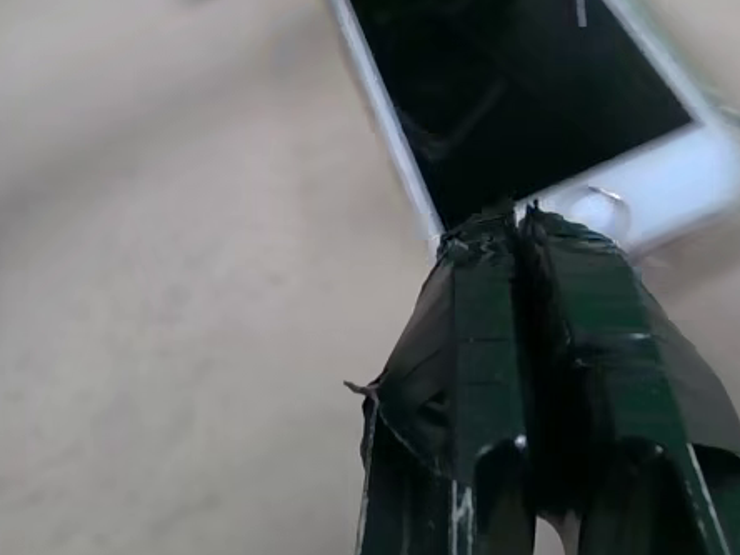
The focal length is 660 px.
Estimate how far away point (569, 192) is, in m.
0.112
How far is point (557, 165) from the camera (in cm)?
11.5
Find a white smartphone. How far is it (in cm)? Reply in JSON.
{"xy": [630, 154], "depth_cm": 11.3}
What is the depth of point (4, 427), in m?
0.122
